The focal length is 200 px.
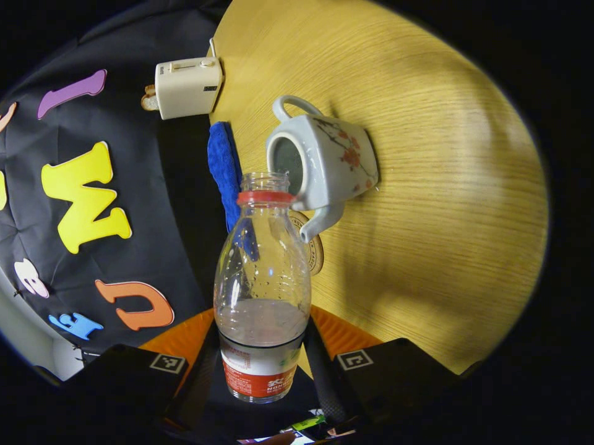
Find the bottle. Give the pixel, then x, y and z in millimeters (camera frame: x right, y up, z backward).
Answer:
(262, 290), at (-14, -33, -79)

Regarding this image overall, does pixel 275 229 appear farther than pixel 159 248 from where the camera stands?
No

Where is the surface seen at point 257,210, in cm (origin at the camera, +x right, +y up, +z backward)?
(-1.7, 0.6, -8.4)

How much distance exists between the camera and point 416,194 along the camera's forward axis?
11.7 cm

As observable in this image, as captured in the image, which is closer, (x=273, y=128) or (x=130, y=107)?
(x=273, y=128)

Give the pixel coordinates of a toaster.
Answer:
(187, 93)

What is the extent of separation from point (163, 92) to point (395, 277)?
0.482 meters

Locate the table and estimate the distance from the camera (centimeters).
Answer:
(425, 185), 10.9 centimeters

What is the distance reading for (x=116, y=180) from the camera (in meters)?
0.365

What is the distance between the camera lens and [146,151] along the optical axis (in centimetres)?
39.5

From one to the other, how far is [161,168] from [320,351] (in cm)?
57.1

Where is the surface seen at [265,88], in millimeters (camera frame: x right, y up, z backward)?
(-34, 213, -215)

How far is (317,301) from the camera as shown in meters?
0.261

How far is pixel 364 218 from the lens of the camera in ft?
0.539

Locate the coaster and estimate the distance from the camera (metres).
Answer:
[312,250], 0.237 metres

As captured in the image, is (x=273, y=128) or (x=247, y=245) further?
(x=273, y=128)

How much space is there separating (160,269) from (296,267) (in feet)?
1.915

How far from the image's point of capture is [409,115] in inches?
3.79

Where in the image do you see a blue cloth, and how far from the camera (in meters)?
[222, 164], 0.395 meters

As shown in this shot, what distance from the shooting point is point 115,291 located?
408 millimetres

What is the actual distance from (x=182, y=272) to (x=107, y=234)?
27.6 cm

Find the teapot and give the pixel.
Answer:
(326, 161)

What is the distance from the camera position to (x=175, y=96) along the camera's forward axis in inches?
10.64
